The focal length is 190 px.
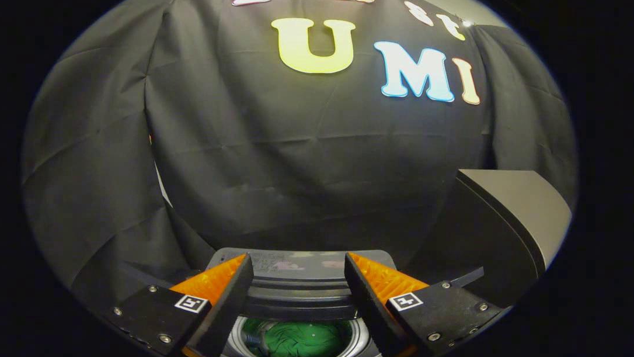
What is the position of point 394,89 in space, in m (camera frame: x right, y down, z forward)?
(0.319, -0.402, 0.641)

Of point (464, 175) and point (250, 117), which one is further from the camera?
point (250, 117)

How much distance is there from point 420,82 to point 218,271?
0.909 m

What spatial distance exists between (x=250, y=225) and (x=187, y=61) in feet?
2.487

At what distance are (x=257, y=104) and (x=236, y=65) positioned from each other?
188 millimetres

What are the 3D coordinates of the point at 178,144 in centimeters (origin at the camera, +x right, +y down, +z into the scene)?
(-45.6, -13.4, 50.7)

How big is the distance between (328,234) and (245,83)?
2.496 ft

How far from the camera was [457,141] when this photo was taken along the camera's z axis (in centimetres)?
72.7

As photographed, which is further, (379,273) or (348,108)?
(348,108)

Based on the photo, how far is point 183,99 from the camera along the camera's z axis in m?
0.463

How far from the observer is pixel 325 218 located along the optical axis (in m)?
0.776

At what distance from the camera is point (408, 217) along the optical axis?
85.6cm

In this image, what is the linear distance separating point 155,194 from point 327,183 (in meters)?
0.624

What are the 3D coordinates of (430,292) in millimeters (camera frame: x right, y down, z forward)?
(62, 68, 69)

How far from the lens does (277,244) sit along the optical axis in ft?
2.556

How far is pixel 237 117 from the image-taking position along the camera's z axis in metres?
0.566

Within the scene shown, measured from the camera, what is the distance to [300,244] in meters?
0.805

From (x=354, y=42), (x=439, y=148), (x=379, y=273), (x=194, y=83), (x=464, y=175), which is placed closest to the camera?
(x=379, y=273)

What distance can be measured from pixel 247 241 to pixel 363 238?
0.533m

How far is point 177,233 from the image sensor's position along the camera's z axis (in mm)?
553

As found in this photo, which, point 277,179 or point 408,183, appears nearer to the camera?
point 277,179

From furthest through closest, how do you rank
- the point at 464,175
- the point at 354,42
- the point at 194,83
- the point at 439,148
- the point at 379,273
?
the point at 439,148
the point at 354,42
the point at 194,83
the point at 464,175
the point at 379,273

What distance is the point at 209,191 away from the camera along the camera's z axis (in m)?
0.610
